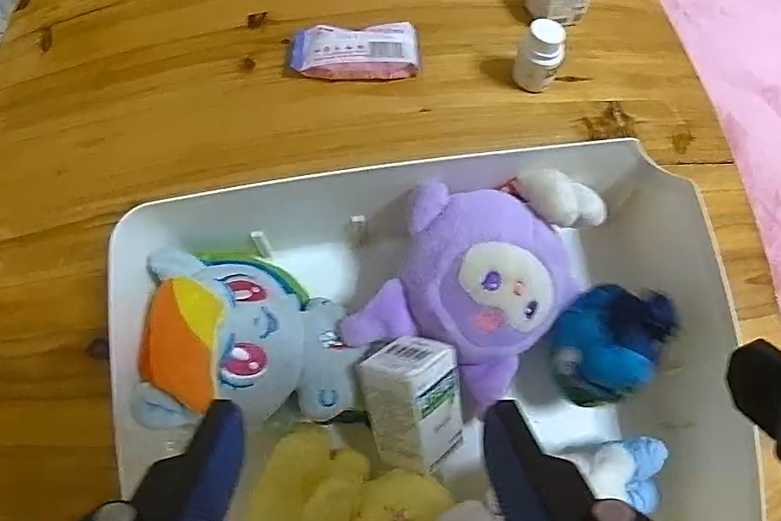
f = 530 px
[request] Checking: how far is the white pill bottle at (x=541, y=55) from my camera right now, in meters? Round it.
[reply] Roughly 0.32 meters
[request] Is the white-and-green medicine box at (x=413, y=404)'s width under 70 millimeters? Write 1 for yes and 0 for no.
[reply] 1
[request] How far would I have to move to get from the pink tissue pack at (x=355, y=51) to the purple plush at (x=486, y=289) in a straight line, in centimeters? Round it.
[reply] Roughly 20 centimeters
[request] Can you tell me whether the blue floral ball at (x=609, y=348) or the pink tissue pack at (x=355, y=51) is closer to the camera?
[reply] The blue floral ball
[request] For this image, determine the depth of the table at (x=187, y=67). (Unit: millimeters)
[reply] Roughly 379 millimeters
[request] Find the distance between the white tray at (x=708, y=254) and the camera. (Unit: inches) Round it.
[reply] Roughly 9 inches
